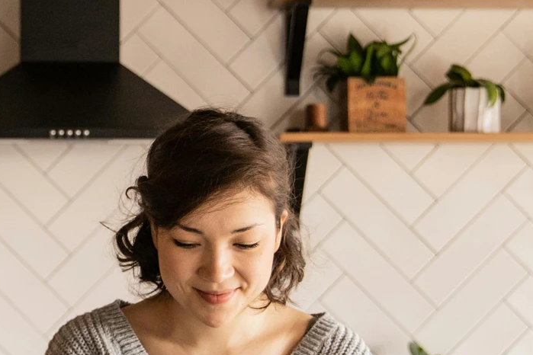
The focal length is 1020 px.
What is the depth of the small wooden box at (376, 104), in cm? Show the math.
Endpoints: (347, 104), (406, 104)
Physical size ~ 14.8 cm
Size in pixels = 406 - 347 = 59 px
Depth = focal length * physical size / size in pixels = 1020 * 14.8 / 59 = 255.9 cm
